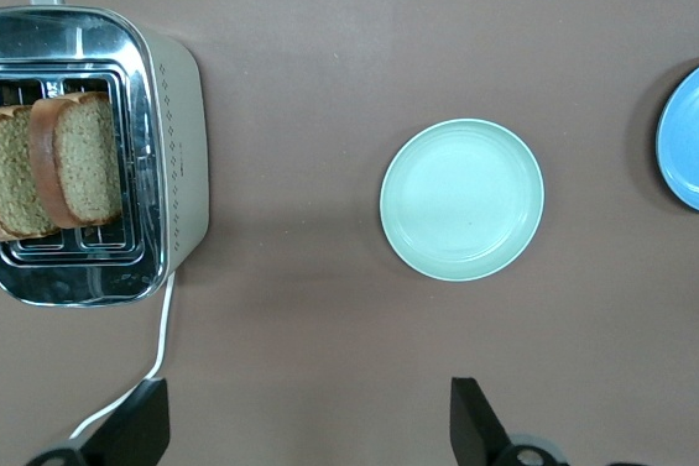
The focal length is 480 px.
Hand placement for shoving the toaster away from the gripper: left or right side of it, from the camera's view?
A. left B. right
B
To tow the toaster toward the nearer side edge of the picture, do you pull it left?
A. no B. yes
B
